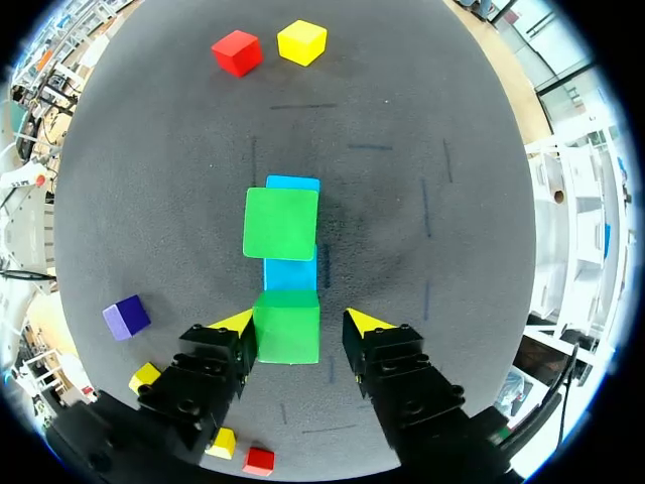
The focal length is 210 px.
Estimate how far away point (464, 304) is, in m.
0.149
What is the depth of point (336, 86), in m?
0.143
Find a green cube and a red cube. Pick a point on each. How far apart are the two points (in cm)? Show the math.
Green cube: at (280, 216), depth: about 8.6 cm
Red cube: at (243, 59), depth: about 12.3 cm
Difference in the image plane: about 14.2 cm
Depth difference = 12.3 - 8.6 = 3.7 cm
Distance = sqrt(difference in the image plane^2 + depth difference^2) = sqrt(14.2^2 + 3.7^2) = 14.7 cm
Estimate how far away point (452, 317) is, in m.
0.149
